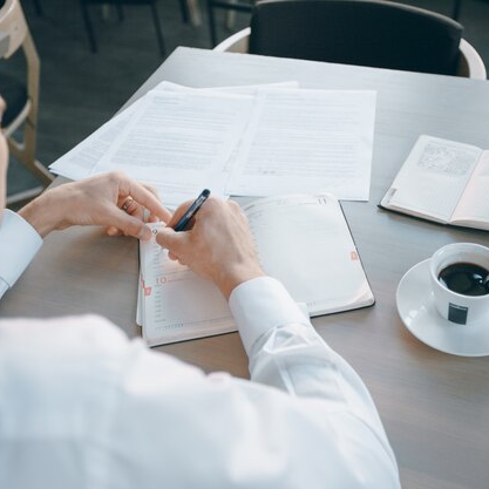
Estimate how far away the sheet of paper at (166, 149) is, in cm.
108.7
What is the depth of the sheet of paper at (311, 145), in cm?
105.8
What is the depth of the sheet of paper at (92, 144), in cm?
108.6
